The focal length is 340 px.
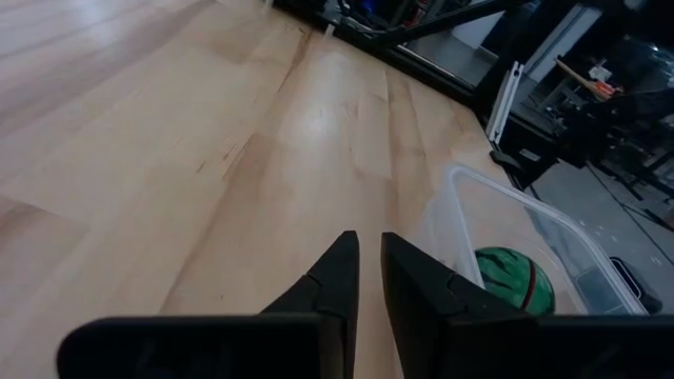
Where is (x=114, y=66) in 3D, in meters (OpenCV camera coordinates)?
(-0.177, -0.099, 0.265)

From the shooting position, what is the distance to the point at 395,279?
87 millimetres

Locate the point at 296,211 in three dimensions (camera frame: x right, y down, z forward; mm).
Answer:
(-31, 13, 244)

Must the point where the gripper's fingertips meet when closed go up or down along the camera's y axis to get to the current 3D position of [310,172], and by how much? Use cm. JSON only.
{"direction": "up", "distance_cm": 3.6}

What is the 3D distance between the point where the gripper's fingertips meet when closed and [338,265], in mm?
32

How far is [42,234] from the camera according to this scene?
157mm

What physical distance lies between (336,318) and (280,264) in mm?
154

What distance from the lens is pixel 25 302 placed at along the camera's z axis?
0.136 meters

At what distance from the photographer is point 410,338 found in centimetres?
7.8

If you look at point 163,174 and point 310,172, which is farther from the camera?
point 310,172

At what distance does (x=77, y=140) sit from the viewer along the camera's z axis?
20.1 centimetres

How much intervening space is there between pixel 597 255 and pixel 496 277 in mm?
71

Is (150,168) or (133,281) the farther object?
(150,168)

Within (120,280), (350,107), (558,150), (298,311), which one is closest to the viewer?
(298,311)

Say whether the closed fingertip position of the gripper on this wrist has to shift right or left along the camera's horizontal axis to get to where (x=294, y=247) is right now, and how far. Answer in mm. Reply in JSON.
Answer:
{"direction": "left", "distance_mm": 39}

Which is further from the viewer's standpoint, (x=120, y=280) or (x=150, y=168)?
(x=150, y=168)

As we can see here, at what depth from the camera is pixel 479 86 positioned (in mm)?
631

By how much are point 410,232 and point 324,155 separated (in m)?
0.102

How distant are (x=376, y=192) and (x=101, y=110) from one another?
0.216 m

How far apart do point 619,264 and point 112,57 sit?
0.472m

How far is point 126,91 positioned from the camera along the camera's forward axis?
0.825 ft

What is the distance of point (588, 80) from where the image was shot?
370.9 centimetres

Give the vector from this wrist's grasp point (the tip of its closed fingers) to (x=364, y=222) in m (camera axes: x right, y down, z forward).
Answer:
(0.010, 0.004, 0.160)

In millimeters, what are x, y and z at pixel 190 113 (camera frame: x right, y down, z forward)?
(-117, -63, 266)

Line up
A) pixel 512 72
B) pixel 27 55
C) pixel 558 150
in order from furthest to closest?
pixel 558 150, pixel 512 72, pixel 27 55

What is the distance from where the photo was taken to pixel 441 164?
414 mm

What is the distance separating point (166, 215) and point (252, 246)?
0.051 metres
